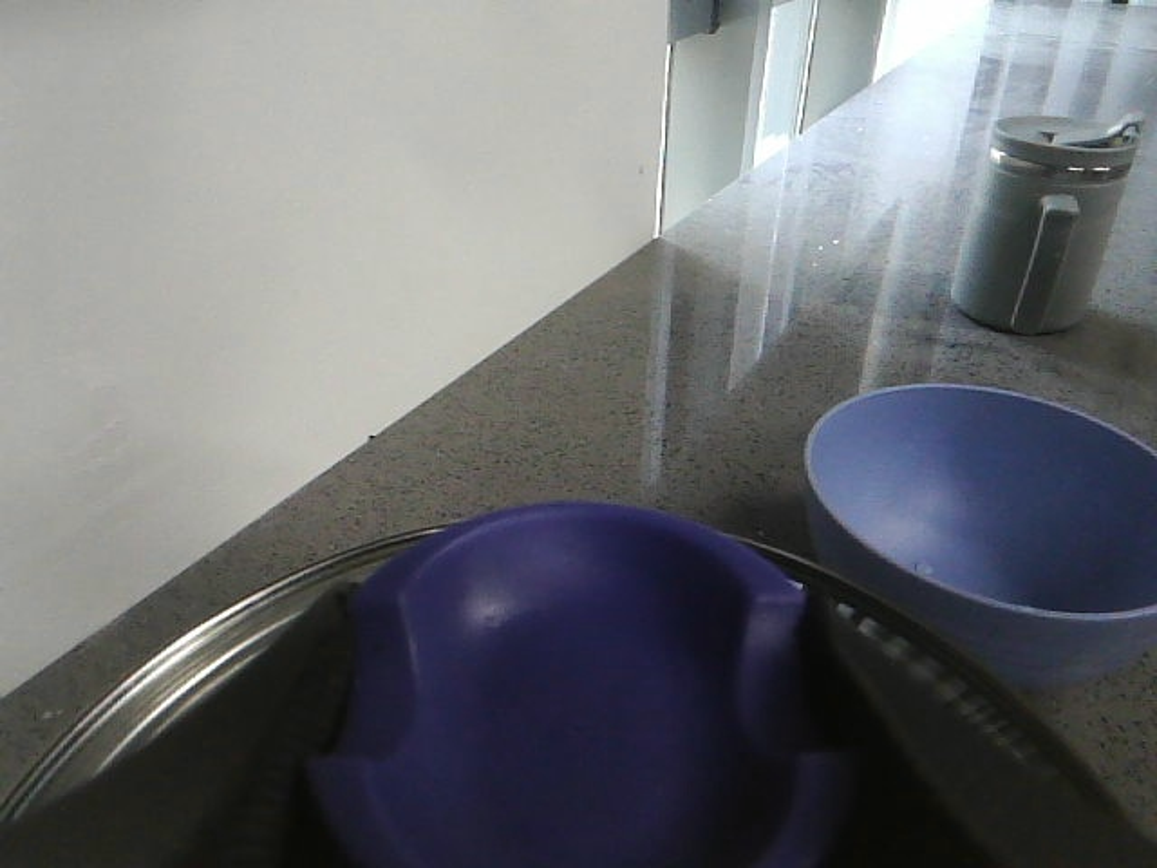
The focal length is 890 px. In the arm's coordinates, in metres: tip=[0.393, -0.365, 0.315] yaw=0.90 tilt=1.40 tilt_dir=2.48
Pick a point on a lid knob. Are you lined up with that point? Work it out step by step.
Lid knob: pixel (579, 688)
Where the gripper would land if lowered vertically: (576, 650)
Gap right in the image ≈ 0.000 m
Gap up in the image ≈ -0.009 m
Image right, in the arm's axes = (cos(yaw), sin(yaw)) = (cos(0.90), sin(0.90)) = (0.622, 0.783)
Image up, in the arm's axes = (-sin(yaw), cos(yaw)) = (-0.783, 0.622)
Move = gap right × image right + gap up × image up = 0.000 × (0.622, 0.783) + (-0.009) × (-0.783, 0.622) = (0.007, -0.006) m
New position = tip + move = (0.393, -0.365) + (0.007, -0.006) = (0.400, -0.371) m
Distance to move = √(0.007² + (-0.006)²) = 0.009 m
Lined up (within 0.02 m)? 0.009 < 0.02, so yes
